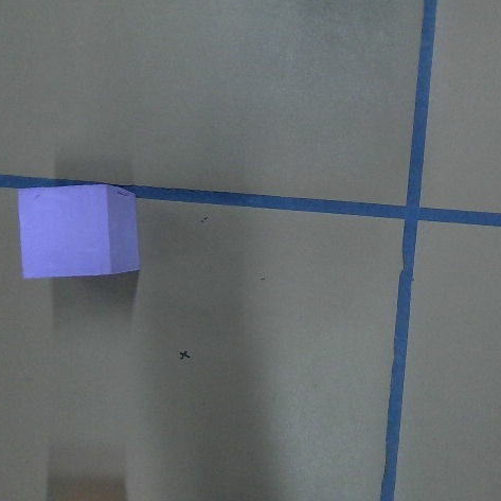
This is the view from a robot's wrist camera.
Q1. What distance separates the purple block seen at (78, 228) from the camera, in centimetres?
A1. 32.4 cm

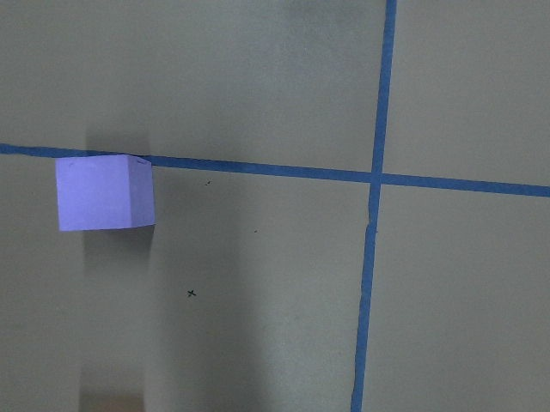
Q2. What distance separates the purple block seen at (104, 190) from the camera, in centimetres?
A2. 32.3 cm

